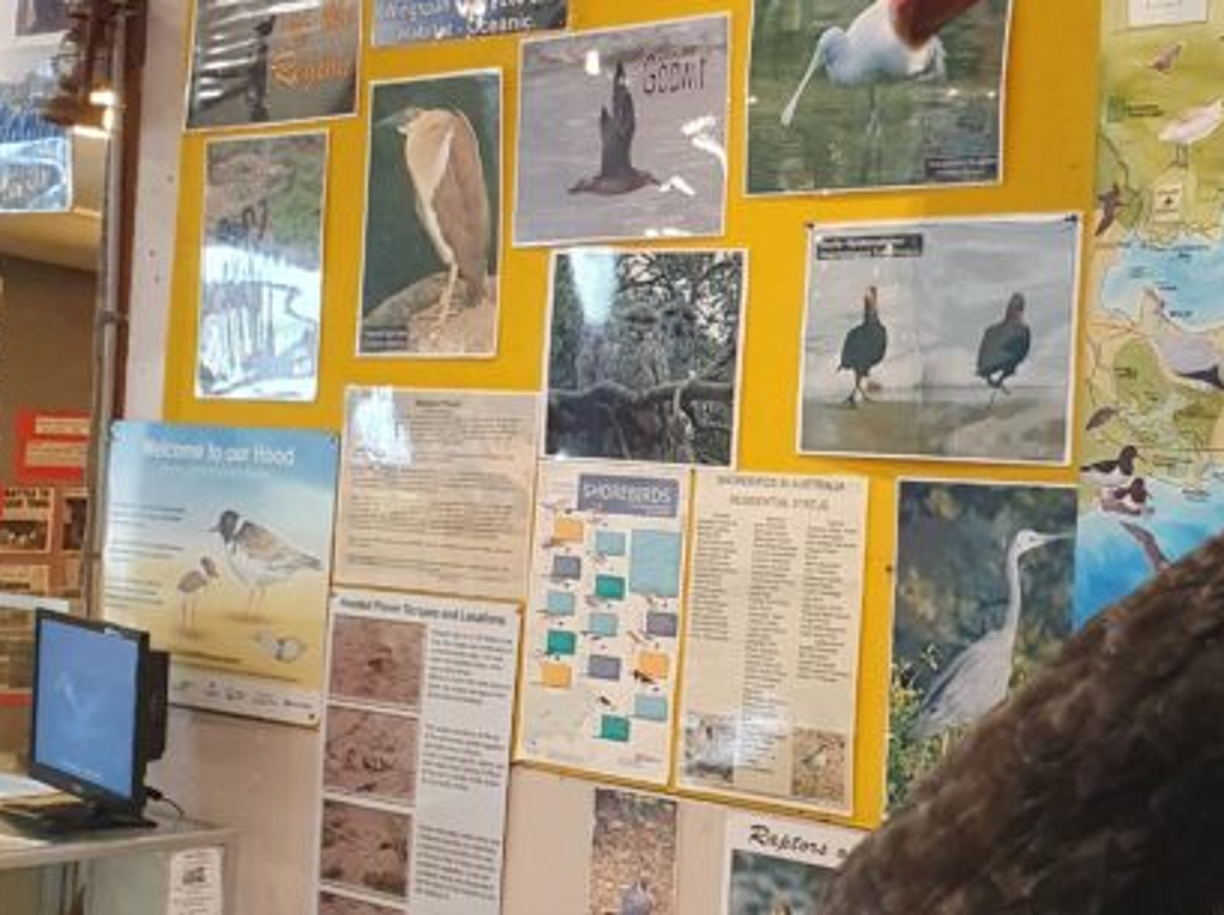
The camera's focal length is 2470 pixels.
Prompt: Estimate the camera's range to the computer monitor. Reply in plain English.
Response: Relative to the camera, the computer monitor sits at a depth of 4.30 m.

Prompt: Say the depth of the spot at pixel (342, 171). Reply in plain English.
Response: The spot at pixel (342, 171) has a depth from the camera of 4.16 m.

Prompt: Is the spot at pixel (249, 258) located more distant from the camera compared to the spot at pixel (911, 623)? Write 1 for yes and 0 for no.
Response: 1

Prompt: What's the distance from my viewpoint to the spot at pixel (276, 554)? Reply in plain English.
Response: The distance from the camera to the spot at pixel (276, 554) comes out to 4.25 m.

Prompt: Measure the straight-line distance from the computer monitor seen at (94, 725) to the spot at pixel (911, 623). Reply in plain English.
Response: The real-world distance between the computer monitor seen at (94, 725) and the spot at pixel (911, 623) is approximately 1.66 m.

Prompt: Estimate how far the spot at pixel (249, 258) lies from the spot at pixel (276, 554) in the physical scene. Reply in plain English.
Response: The segment joining the spot at pixel (276, 554) and the spot at pixel (249, 258) has a length of 0.52 m.

